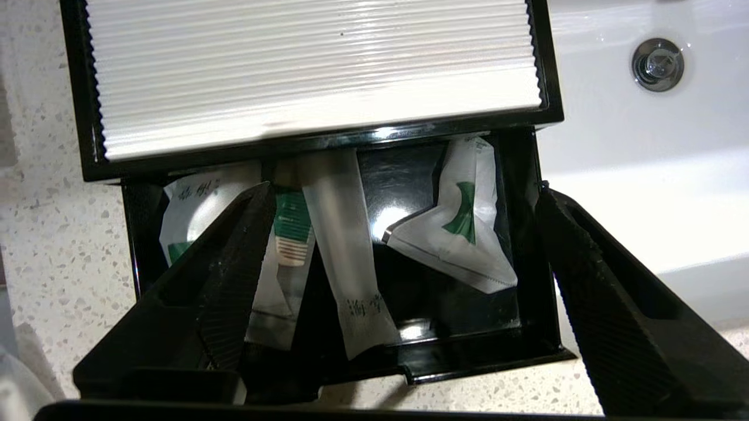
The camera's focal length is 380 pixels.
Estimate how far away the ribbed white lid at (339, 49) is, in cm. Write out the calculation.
Physical size ≈ 20.5 cm
Edge pixels: (95, 81), (531, 25)
Size in pixels = √((531 - 95)² + (81 - 25)²) = 440 px
Depth = focal length · physical size / size in pixels = 380 · 20.5 / 440 = 17.7 cm
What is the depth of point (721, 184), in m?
0.39
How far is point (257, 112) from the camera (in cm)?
17.3
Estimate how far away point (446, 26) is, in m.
0.18
